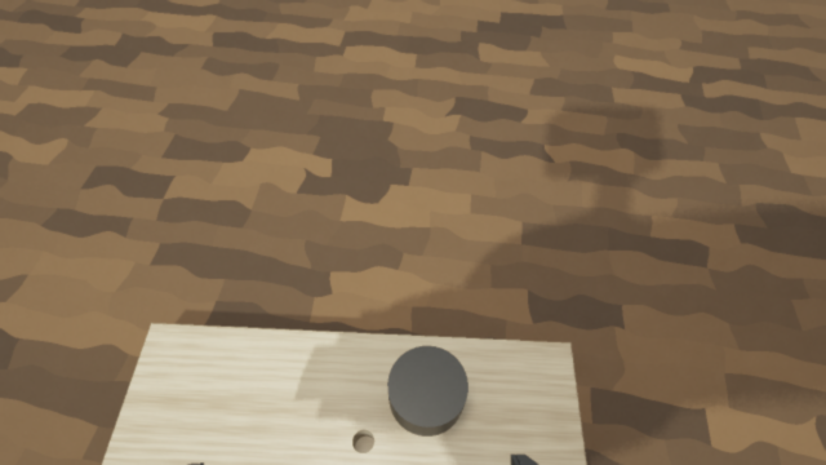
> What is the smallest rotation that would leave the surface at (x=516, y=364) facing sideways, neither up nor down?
90 degrees
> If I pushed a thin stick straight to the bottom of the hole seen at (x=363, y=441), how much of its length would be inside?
1cm
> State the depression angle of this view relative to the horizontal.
57 degrees
